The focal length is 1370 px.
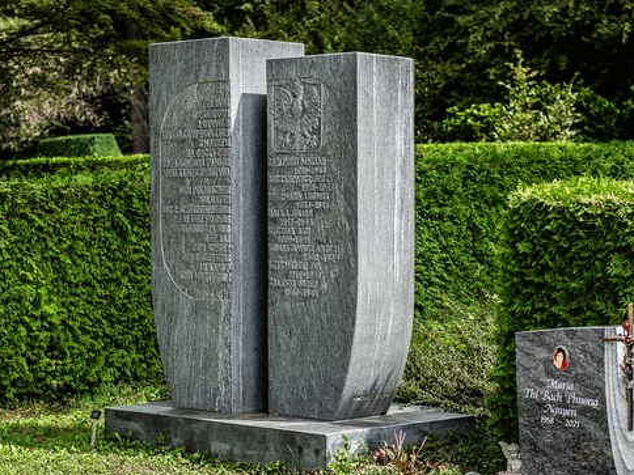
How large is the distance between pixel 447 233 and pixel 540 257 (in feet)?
23.2

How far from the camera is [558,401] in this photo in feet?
27.4

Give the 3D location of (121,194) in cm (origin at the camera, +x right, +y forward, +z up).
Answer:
(-192, 1353, 42)

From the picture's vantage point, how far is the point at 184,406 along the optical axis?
36.0ft

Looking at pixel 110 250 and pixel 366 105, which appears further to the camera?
pixel 110 250

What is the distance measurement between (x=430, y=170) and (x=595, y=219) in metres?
7.49

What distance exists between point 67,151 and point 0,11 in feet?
13.4

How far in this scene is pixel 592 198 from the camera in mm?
8786

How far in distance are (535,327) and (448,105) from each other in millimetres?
18988

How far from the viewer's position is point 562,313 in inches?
350

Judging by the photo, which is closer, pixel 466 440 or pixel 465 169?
pixel 466 440

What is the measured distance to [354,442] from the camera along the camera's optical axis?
969cm

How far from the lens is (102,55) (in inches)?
712

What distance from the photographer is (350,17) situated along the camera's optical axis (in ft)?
91.8

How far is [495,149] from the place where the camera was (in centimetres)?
1684

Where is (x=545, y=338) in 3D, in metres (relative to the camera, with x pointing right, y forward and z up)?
(1.41, 8.42, -0.62)

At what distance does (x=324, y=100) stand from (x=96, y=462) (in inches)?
125

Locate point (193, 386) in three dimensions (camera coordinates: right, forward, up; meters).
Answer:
(-0.98, 10.86, -1.18)

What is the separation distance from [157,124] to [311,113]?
1.54 meters

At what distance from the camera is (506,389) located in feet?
30.3

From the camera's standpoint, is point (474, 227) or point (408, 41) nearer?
point (474, 227)

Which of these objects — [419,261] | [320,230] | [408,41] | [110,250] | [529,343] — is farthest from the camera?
[408,41]

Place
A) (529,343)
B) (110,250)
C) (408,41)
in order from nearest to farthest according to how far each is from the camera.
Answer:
(529,343), (110,250), (408,41)
